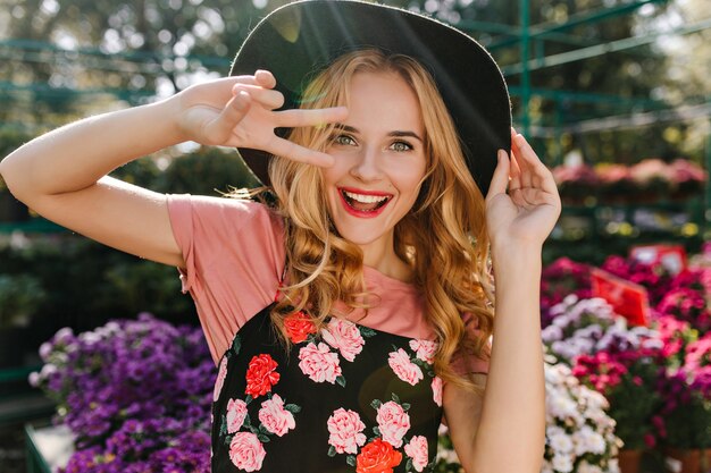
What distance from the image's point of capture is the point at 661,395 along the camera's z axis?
7.68 ft

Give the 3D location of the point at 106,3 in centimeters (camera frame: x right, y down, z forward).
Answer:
(-751, -702, 1945)

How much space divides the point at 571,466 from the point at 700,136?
22.2 m

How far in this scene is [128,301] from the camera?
15.7 feet

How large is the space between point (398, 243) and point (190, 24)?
19961mm

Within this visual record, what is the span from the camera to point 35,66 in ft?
63.1

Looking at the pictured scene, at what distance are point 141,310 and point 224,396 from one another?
3.56m

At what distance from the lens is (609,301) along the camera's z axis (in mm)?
3070

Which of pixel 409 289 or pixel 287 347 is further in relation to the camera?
pixel 409 289

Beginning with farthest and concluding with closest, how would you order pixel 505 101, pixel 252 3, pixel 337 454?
1. pixel 252 3
2. pixel 505 101
3. pixel 337 454

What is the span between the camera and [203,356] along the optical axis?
2.91m

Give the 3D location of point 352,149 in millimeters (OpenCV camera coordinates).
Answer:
(-7, -211, 1557)

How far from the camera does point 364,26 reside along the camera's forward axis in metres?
1.56

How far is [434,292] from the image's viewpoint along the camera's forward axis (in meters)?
1.71

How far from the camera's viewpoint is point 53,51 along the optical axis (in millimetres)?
5773

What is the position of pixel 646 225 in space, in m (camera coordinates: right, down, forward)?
(5.05, -0.20, 11.18)

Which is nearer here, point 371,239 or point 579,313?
point 371,239

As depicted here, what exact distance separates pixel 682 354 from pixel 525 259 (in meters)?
1.65

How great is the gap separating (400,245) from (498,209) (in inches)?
14.3

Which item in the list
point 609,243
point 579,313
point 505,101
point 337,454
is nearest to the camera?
point 337,454

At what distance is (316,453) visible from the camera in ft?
4.57

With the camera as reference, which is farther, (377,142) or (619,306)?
(619,306)

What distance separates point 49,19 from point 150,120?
2143 centimetres
